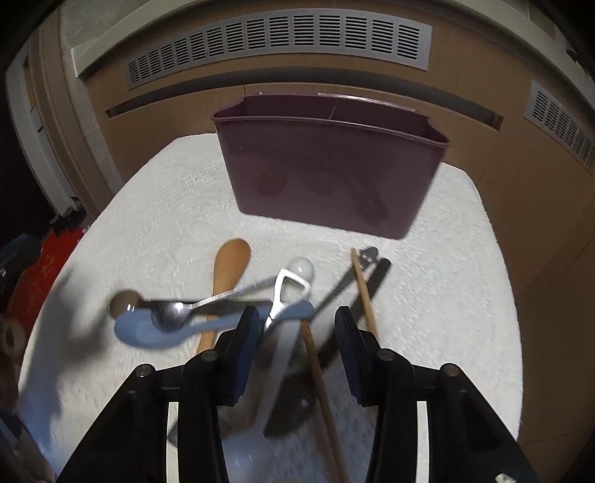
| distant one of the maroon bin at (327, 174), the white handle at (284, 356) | the maroon bin |
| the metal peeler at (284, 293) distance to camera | 16.5 cm |
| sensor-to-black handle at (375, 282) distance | 17.6 cm |
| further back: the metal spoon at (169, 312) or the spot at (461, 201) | the spot at (461, 201) |
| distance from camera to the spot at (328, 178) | 17.3 cm |
